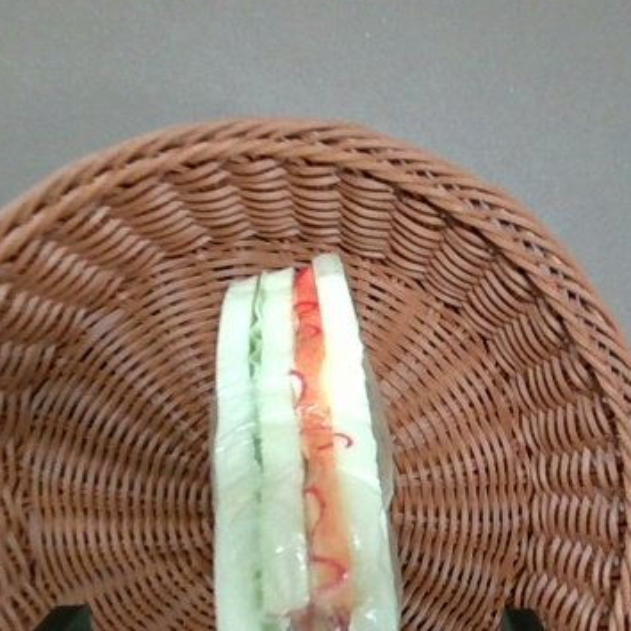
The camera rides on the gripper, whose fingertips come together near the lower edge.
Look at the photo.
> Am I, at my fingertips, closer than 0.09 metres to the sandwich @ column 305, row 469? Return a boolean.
true
